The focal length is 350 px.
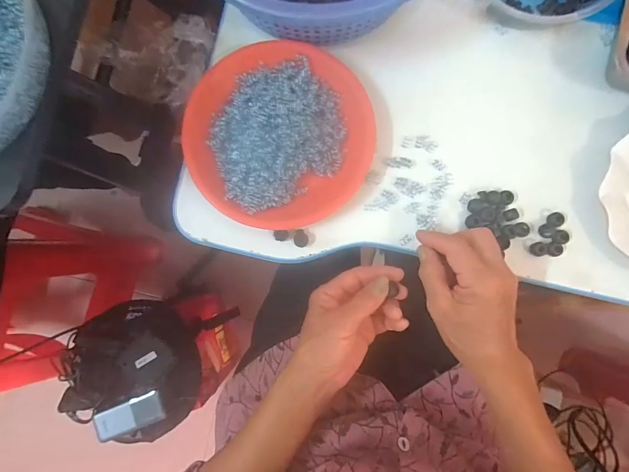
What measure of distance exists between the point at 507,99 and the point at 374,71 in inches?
6.11

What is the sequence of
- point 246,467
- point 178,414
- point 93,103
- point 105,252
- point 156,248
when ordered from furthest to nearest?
point 156,248
point 105,252
point 93,103
point 178,414
point 246,467

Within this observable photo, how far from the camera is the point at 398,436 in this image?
0.356m

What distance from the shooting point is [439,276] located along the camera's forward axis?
0.324 metres

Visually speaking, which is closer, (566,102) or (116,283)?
(566,102)

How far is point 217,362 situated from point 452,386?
56.3 centimetres

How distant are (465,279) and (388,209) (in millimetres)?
118

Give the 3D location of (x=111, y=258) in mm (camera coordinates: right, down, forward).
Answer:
(-507, 55, 873)

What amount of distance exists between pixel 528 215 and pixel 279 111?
28.6 centimetres

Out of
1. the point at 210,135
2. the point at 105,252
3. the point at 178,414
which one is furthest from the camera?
the point at 105,252

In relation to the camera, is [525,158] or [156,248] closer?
[525,158]

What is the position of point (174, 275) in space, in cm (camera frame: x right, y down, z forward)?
(-41.2, 11.8, 103.3)

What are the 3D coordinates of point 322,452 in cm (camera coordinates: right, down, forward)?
(0.9, 22.5, 36.4)

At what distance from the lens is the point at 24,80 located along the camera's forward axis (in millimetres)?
268

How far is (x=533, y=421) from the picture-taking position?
11.54 inches

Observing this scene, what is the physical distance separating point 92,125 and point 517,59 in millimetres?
796

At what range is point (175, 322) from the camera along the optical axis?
0.673m

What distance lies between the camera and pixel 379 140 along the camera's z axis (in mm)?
384

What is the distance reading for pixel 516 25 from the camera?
1.258 ft

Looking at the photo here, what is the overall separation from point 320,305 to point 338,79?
23.8cm

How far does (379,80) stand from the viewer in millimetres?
386

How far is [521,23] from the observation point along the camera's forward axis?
38.2 cm

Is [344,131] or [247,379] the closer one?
[344,131]
